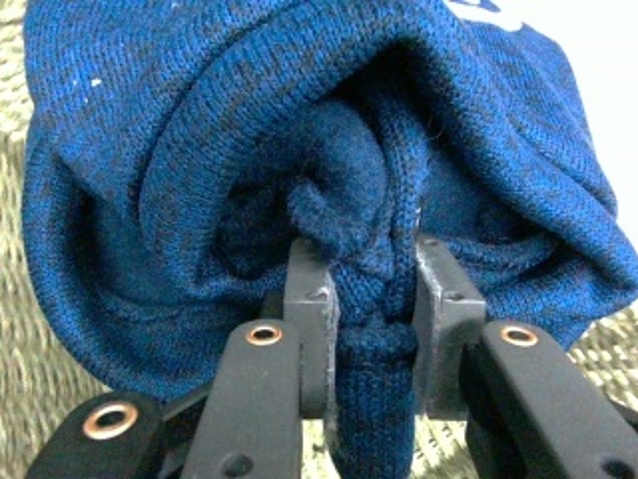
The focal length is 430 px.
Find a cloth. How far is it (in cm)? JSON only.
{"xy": [252, 124], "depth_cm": 7.5}
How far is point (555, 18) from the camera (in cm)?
41.5
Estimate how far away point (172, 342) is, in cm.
10.5
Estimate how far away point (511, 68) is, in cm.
10.6
